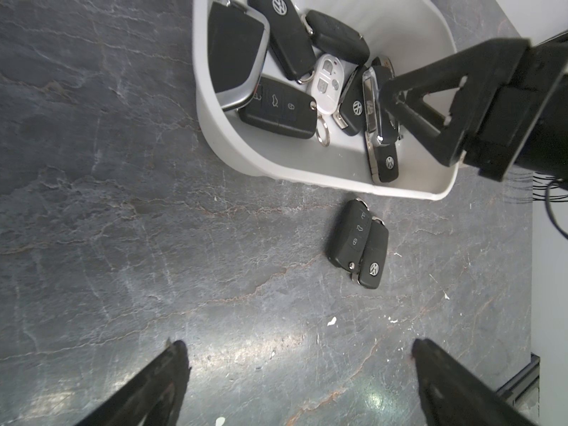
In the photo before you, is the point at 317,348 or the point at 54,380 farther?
the point at 317,348

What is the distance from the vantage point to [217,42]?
0.154 m

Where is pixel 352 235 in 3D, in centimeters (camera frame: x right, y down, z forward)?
(6.5, 2.0, 21.9)

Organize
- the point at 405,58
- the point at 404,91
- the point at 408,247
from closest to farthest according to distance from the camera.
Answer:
the point at 404,91
the point at 405,58
the point at 408,247

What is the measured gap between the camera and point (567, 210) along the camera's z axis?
50.5 centimetres

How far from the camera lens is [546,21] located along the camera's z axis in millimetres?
488

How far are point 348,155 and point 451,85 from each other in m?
0.104

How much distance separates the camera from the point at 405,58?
252 millimetres

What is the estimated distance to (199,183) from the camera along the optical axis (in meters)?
0.171

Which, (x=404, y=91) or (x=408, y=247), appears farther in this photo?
(x=408, y=247)

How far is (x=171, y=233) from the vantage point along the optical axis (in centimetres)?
16.3

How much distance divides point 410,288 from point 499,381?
366mm

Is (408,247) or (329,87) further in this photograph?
(408,247)

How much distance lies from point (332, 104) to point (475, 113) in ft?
0.366

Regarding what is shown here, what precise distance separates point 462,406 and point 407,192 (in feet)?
0.458

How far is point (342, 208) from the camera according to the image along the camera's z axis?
236mm

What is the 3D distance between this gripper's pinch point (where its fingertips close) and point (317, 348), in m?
0.144

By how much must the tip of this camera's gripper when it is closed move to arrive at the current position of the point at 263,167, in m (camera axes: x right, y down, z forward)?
(-0.017, -0.073, 0.028)

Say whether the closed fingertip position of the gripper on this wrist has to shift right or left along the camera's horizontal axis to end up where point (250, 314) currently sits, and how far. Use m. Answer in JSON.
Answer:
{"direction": "left", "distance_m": 0.032}

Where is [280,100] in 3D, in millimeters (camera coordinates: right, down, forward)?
(-2, -80, 182)

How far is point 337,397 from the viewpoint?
23.0cm

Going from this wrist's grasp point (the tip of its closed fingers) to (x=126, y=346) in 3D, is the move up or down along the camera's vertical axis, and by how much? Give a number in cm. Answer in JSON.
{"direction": "down", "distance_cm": 2.4}

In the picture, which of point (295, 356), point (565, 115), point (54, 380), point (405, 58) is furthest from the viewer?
point (405, 58)

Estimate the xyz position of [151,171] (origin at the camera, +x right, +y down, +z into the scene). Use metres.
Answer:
(-0.083, -0.025, 0.158)

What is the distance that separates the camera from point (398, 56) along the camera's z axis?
25.3 centimetres

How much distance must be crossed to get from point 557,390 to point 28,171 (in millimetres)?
944

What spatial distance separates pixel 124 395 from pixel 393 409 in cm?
31.8
